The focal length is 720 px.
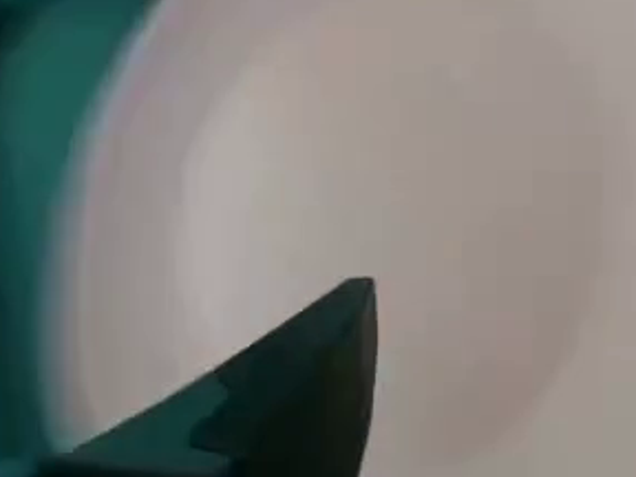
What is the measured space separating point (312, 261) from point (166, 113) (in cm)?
9.0

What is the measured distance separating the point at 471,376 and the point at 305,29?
142mm

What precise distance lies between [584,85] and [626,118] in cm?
1.7

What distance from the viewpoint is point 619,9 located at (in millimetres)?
191

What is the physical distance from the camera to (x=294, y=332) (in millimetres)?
90

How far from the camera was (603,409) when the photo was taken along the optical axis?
0.179 m

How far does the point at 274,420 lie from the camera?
69 millimetres

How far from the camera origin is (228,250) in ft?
0.908

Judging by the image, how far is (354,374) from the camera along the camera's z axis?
0.302ft

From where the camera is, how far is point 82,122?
13.80 inches

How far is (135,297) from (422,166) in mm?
126

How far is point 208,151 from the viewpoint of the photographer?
0.289 meters

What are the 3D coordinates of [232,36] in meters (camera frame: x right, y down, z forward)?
(-0.032, -0.079, 0.285)

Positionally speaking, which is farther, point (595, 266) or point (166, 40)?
point (166, 40)

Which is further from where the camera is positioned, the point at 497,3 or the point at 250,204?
the point at 250,204

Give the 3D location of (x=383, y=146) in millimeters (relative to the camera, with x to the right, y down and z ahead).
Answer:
(22, -31, 241)

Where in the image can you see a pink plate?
(420,157)
